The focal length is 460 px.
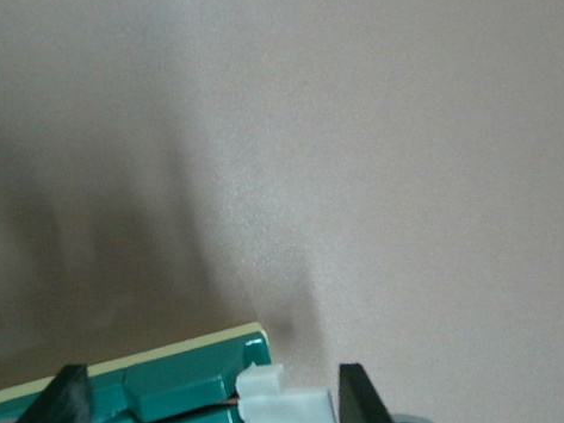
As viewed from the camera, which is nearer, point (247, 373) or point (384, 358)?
point (247, 373)

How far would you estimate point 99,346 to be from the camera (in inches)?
6.91

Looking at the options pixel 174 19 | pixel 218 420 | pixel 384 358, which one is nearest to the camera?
pixel 218 420

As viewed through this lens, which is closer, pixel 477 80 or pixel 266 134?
pixel 266 134

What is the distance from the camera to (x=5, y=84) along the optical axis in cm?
16.8

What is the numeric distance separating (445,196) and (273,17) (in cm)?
10.6

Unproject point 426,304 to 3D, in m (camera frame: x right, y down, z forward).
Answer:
(0.063, 0.041, 0.207)

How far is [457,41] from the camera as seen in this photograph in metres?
0.209

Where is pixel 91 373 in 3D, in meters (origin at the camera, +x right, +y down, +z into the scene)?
(-0.071, 0.060, 0.165)

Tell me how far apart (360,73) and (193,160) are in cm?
8.0

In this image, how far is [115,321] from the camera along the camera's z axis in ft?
0.580

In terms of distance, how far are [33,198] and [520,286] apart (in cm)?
21.2

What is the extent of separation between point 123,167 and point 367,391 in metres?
0.120

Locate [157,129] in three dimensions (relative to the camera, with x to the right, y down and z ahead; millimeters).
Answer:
(-50, -33, 181)

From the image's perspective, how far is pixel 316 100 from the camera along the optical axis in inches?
7.69

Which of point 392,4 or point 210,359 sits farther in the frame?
point 392,4

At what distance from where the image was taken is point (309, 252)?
195 mm

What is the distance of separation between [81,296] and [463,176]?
0.555 feet

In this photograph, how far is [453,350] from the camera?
21.0 cm

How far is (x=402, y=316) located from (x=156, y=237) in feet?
0.362

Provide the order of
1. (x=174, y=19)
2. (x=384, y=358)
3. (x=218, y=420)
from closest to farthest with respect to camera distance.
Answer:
(x=218, y=420), (x=174, y=19), (x=384, y=358)

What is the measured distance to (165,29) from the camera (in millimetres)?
182

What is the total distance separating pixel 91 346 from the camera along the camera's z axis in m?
0.175
